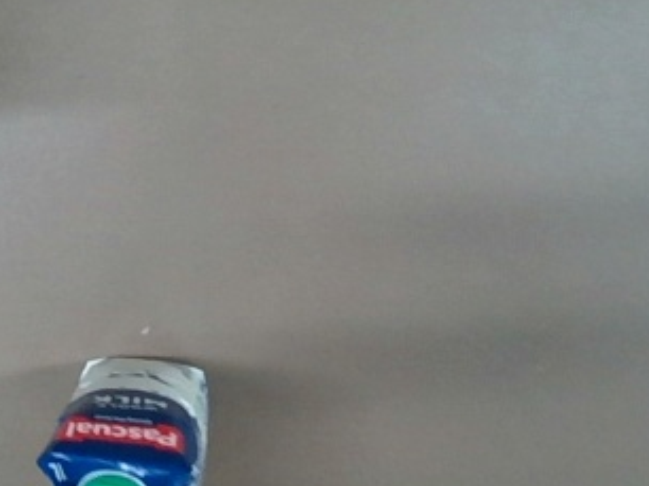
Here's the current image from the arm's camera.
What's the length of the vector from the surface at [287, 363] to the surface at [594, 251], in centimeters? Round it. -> approximately 21 cm
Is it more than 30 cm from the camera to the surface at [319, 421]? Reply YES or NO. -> YES
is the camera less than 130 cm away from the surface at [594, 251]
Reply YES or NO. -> YES
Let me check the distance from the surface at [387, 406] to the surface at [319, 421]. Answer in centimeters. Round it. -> approximately 5 cm
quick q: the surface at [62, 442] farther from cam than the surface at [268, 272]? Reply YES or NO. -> NO
